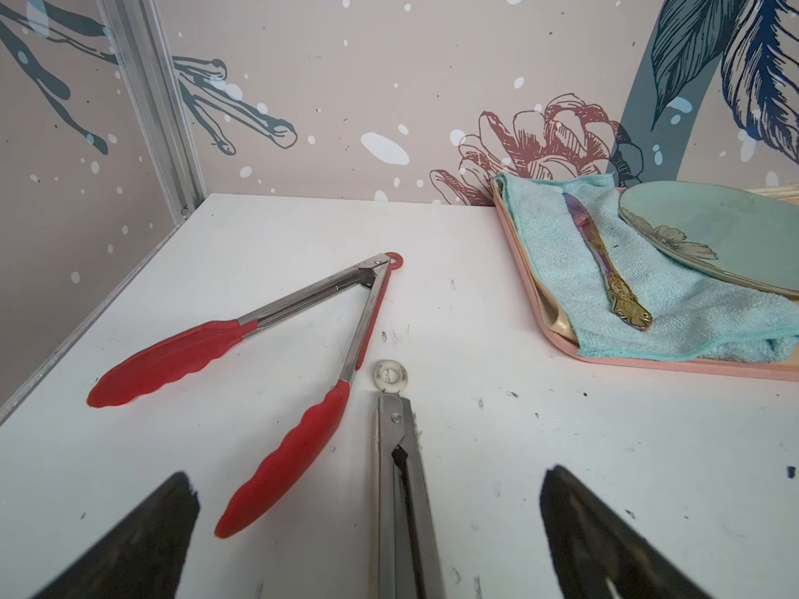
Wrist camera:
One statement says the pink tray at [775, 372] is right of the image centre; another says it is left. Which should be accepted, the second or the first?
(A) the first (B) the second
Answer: A
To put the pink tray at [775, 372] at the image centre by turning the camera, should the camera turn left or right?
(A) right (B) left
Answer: A
